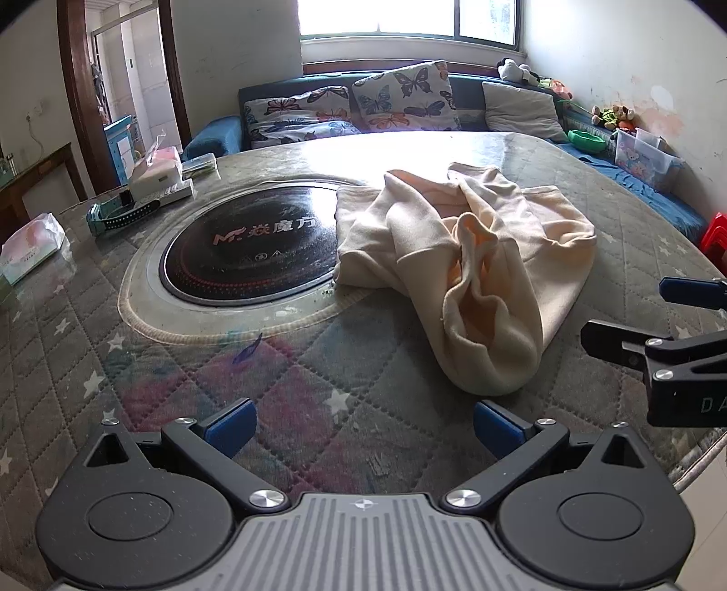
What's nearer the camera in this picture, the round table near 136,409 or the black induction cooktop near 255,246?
The round table
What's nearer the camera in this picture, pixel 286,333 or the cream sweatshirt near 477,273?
The cream sweatshirt near 477,273
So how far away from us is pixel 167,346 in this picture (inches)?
About 8.9 inches
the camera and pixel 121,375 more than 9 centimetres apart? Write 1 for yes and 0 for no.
1
